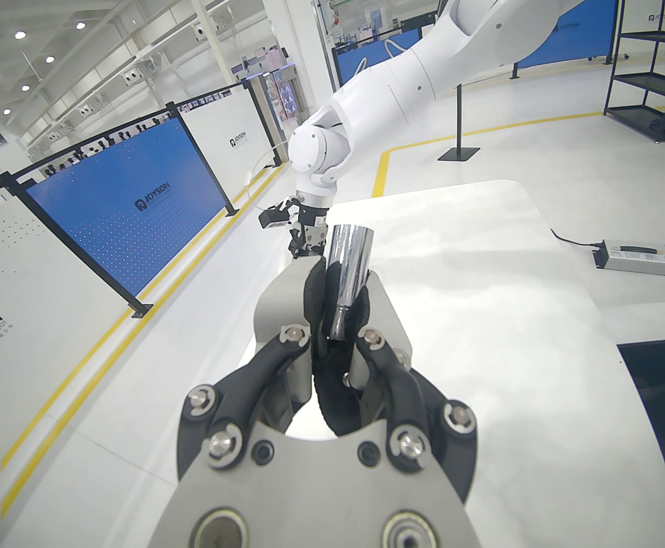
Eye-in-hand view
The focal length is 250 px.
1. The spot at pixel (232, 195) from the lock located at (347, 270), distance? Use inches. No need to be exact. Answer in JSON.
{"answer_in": 130}
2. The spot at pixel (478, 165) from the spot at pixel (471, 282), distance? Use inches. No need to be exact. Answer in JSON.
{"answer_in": 84}
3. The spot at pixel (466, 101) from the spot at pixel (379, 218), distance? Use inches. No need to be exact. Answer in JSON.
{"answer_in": 161}
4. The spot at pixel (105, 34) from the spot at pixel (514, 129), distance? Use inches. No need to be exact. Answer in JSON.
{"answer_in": 251}
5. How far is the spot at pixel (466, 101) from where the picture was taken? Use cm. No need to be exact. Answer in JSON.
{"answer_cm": 341}
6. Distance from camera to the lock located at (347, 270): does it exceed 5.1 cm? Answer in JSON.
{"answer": true}
